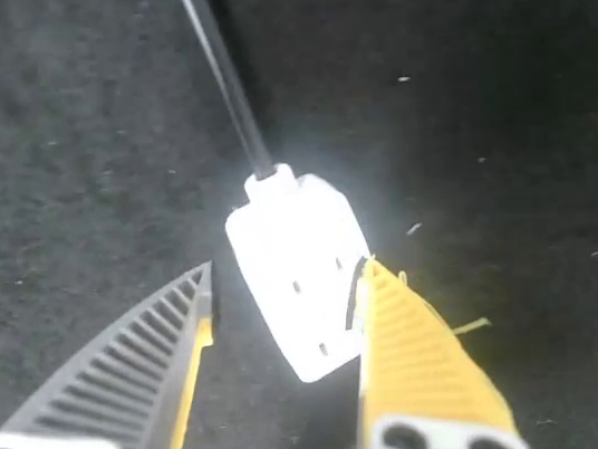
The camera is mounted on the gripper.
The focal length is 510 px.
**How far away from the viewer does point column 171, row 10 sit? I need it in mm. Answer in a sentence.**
The estimated depth of point column 171, row 10 from the camera is 103 mm.

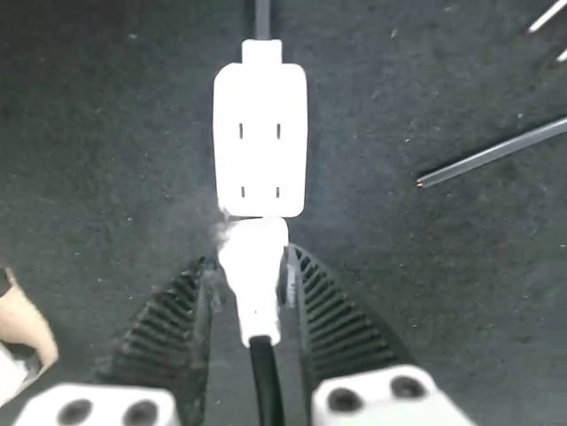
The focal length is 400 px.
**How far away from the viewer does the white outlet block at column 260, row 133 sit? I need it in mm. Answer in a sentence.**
The estimated depth of the white outlet block at column 260, row 133 from the camera is 129 mm.

